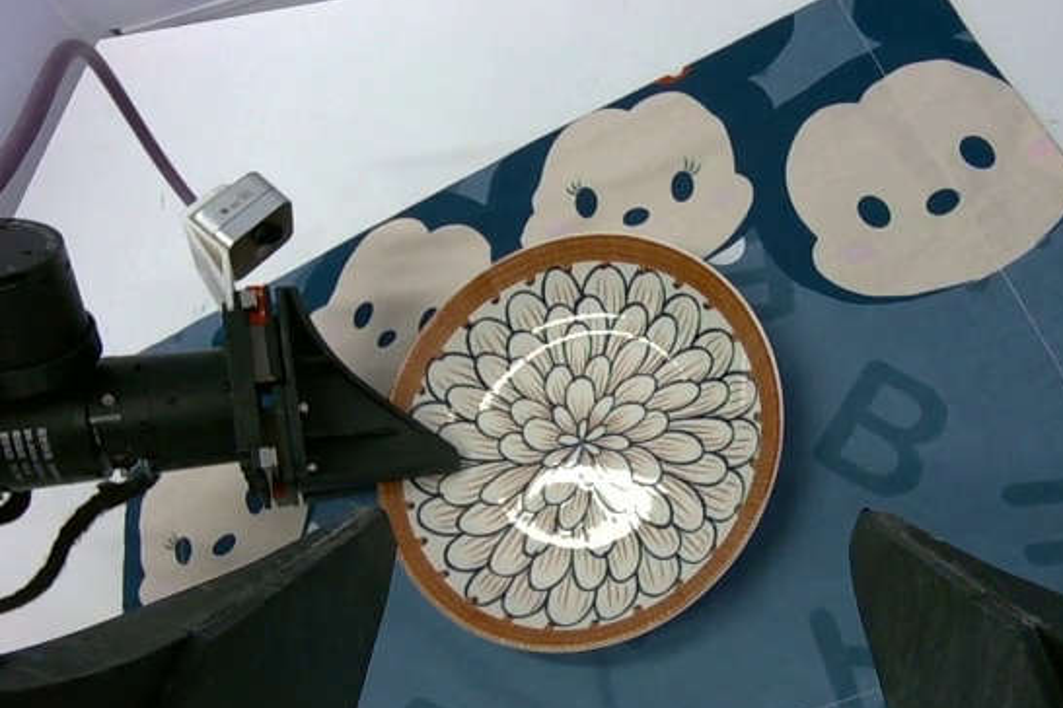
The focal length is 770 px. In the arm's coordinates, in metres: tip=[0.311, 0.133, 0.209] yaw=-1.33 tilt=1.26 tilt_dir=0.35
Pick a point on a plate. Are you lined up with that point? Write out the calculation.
Plate: pixel (598, 380)
Spot straight below the gripper: (785, 636)
Offset right in the image ≈ -0.083 m
Offset up in the image ≈ 0.130 m
Image right, in the arm's axes = (cos(yaw), sin(yaw)) = (cos(-1.33), sin(-1.33)) = (0.238, -0.971)
Image up, in the arm's axes = (-sin(yaw), cos(yaw)) = (0.971, 0.238)
Move = offset right × image right + offset up × image up = -0.083 × (0.238, -0.971) + 0.130 × (0.971, 0.238) = (0.106, 0.112) m
Goal = tip + move = (0.311, 0.133) + (0.106, 0.112) = (0.417, 0.245) m
Distance to move = √(0.106² + 0.112²) = 0.154 m
Lined up (within 0.02 m)? 0.154 ≥ 0.02, so no
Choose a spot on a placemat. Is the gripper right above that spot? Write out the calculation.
Placemat: pixel (997, 382)
Spot straight below the gripper: (785, 636)
Offset right in the image ≈ 0.101 m
Offset up in the image ≈ 0.103 m
Image right, in the arm's axes = (cos(yaw), sin(yaw)) = (cos(-1.33), sin(-1.33)) = (0.238, -0.971)
Image up, in the arm's axes = (-sin(yaw), cos(yaw)) = (0.971, 0.238)
Move = offset right × image right + offset up × image up = 0.101 × (0.238, -0.971) + 0.103 × (0.971, 0.238) = (0.124, -0.074) m
Goal = tip + move = (0.311, 0.133) + (0.124, -0.074) = (0.435, 0.059) m
Distance to move = √(0.124² + (-0.074)²) = 0.144 m
Lined up (within 0.02 m)? 0.144 ≥ 0.02, so no
